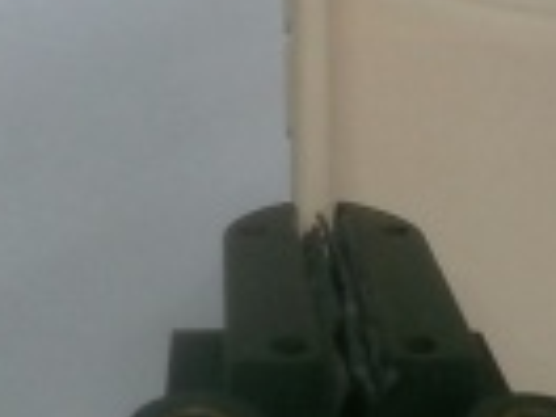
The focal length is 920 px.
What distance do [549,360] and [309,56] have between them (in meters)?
0.045

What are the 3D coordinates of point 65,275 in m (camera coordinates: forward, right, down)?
(0.195, -0.046, 0.015)

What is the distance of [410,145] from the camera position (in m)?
0.114

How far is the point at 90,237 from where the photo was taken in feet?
0.664

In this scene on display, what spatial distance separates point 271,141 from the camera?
227mm

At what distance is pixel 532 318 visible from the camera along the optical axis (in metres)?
0.109

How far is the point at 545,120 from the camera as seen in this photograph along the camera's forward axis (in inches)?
4.66

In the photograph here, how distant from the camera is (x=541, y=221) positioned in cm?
11.3

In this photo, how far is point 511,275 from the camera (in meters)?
0.111

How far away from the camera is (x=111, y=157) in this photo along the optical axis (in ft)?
0.713

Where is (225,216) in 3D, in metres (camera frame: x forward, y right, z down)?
(0.211, -0.012, 0.002)

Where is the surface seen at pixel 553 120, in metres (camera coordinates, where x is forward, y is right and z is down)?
(0.119, 0.035, -0.011)

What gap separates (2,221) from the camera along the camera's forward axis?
202 mm
